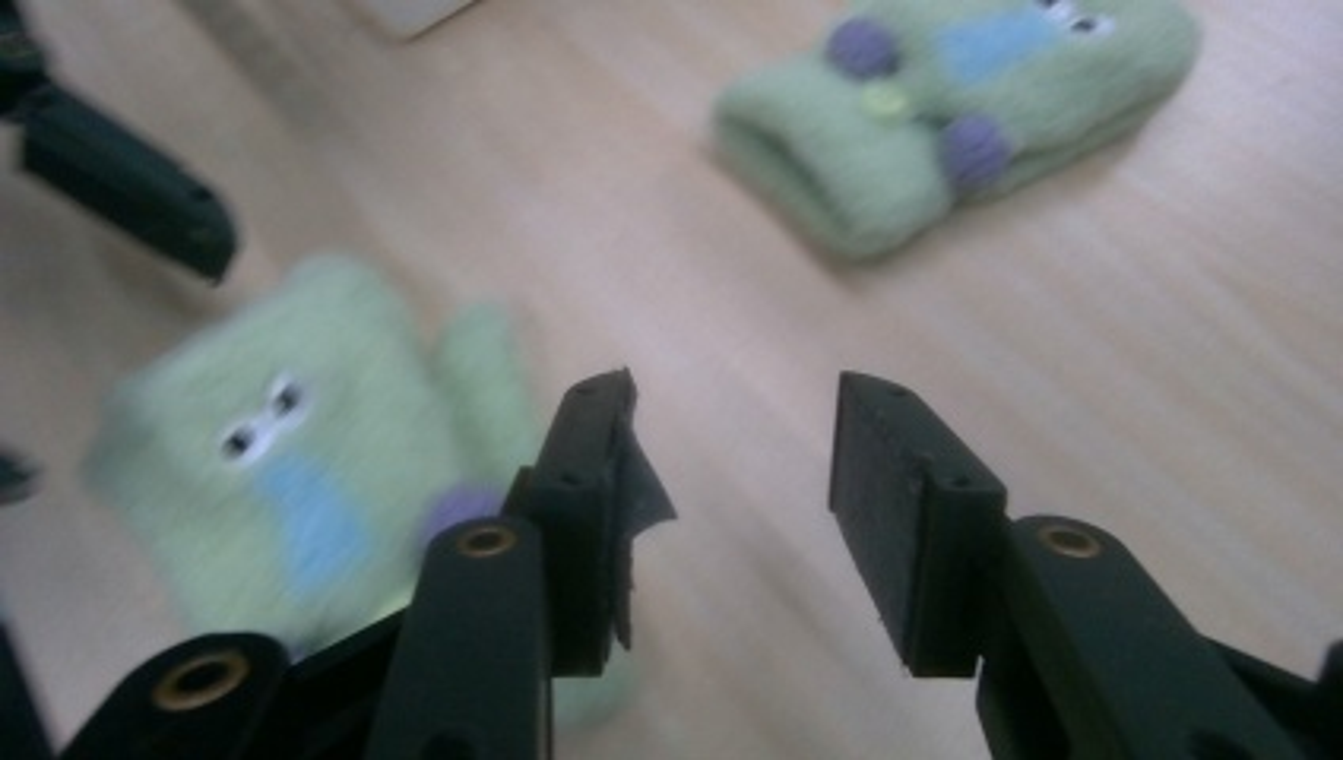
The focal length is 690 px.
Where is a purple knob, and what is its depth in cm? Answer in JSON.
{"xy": [866, 45], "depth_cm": 17.0}
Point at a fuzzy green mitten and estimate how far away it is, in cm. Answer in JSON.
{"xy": [954, 96], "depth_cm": 16.0}
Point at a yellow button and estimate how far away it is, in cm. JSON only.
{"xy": [882, 93], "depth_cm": 16.6}
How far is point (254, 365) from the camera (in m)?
0.132
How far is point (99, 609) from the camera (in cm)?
14.2
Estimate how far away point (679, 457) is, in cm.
14.9
